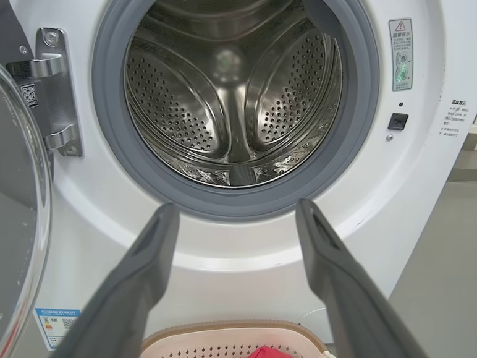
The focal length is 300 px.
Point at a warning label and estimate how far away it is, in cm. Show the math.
Location: (401, 38)
Edge pixels: (400, 19), (404, 89)
Apparent span = √((404 - 400)² + (89 - 19)²) = 70 px
Physical span ≈ 8.2 cm
Distance from the camera = focal length · physical span / apparent span = 300 · 8.2 / 70 = 35.1 cm
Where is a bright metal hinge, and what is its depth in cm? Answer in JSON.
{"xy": [41, 75], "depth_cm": 28.4}
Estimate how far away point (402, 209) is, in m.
0.428
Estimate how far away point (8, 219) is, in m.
0.212
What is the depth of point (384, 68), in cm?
35.2
